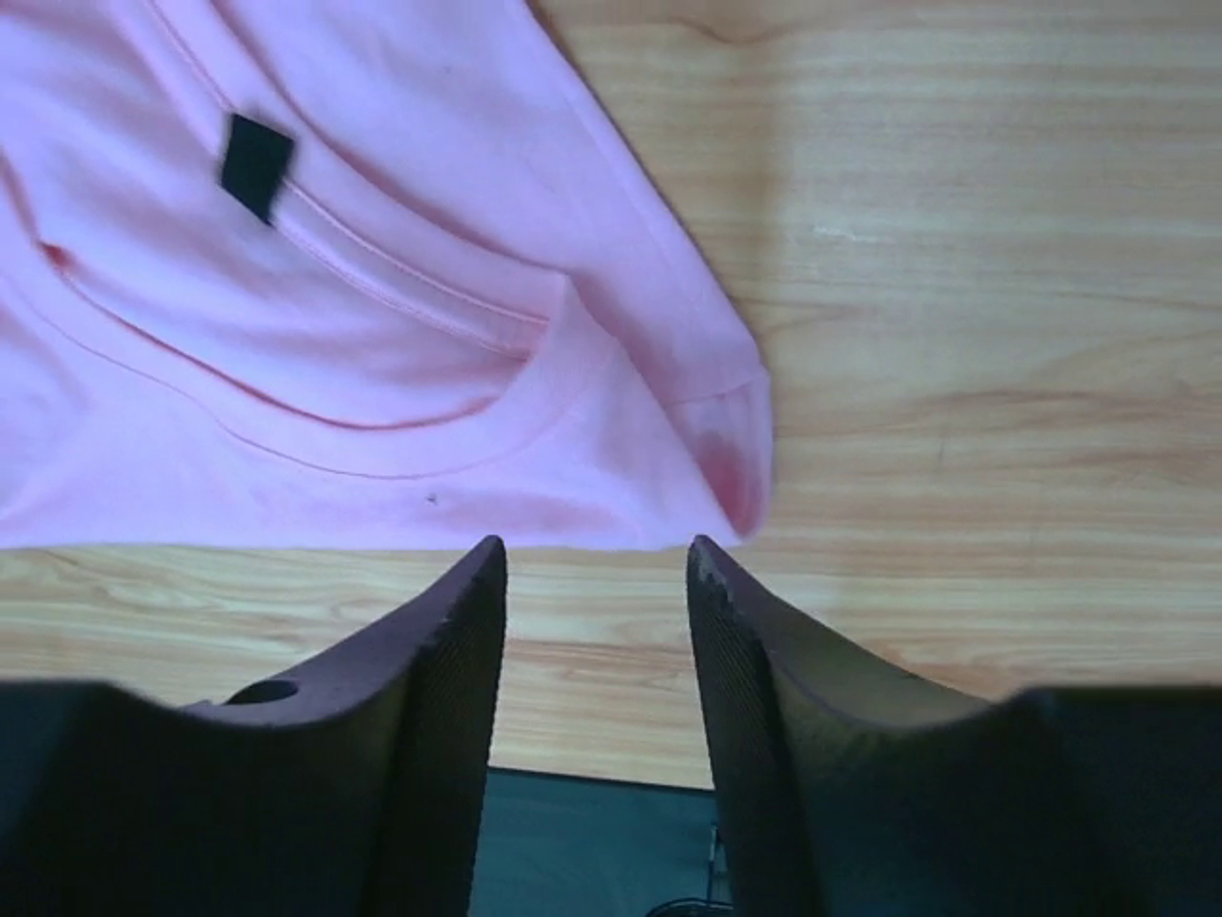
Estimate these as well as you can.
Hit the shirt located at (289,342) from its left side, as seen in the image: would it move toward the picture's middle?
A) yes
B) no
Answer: A)
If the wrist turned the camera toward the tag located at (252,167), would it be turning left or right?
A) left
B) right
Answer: A)
